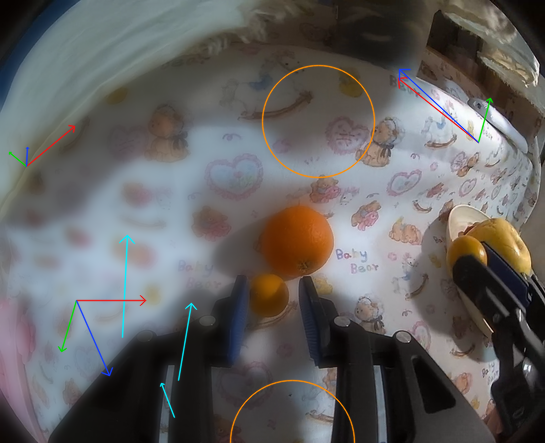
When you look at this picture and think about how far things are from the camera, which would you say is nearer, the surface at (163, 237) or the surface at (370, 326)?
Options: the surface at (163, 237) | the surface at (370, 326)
the surface at (370, 326)
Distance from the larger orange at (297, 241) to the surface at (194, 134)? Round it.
3 inches
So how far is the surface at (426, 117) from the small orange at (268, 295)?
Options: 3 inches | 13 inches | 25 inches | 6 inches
6 inches
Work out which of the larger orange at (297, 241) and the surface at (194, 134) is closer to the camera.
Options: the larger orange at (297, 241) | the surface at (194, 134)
the surface at (194, 134)
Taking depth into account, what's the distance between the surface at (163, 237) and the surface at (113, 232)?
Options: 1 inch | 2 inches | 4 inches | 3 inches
2 inches
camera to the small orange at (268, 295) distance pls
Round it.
5 inches
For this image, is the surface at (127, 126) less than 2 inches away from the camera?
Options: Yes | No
No
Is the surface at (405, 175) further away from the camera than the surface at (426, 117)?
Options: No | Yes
Yes
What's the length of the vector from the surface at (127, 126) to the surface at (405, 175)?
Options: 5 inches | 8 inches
8 inches
